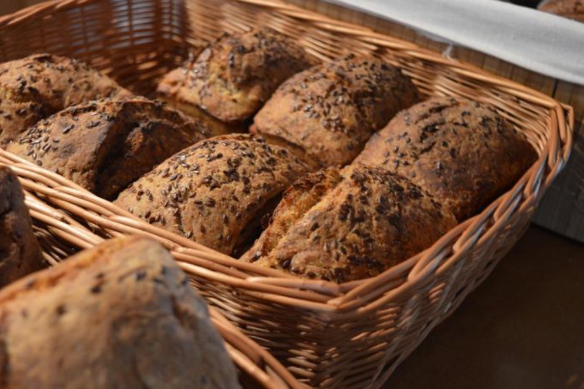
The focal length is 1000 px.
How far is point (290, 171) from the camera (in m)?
0.597
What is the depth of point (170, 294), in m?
0.379
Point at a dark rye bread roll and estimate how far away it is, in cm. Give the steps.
Position in the image: (349, 224)
Edges: (241, 258), (449, 212)
Span in pixels = √((449 - 241)² + (258 - 212)²) = 213 px
True span ≈ 11.5 cm
Distance from the camera = focal length · true span / span in pixels = 1000 · 11.5 / 213 = 54.0 cm
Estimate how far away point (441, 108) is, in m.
0.662
